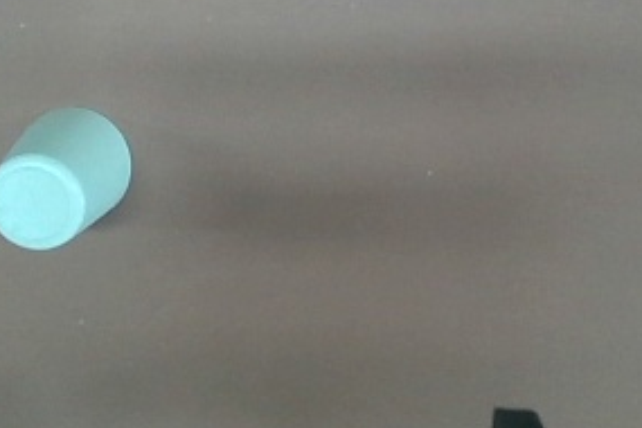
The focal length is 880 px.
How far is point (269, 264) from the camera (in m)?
0.58
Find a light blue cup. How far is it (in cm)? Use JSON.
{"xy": [61, 176], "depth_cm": 48.4}
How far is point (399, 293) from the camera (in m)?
0.58
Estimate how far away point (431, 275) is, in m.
0.58
